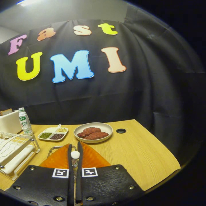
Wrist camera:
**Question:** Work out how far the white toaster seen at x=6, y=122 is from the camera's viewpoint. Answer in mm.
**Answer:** It's 300mm away.

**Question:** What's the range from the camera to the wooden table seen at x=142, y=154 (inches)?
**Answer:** Close to 11.0in.

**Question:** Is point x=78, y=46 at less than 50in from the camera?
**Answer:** yes

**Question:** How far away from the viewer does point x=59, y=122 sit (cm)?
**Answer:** Depth: 72.0cm.

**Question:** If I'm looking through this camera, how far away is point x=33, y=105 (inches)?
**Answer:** Around 25.8in.

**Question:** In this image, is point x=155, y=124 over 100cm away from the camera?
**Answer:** no

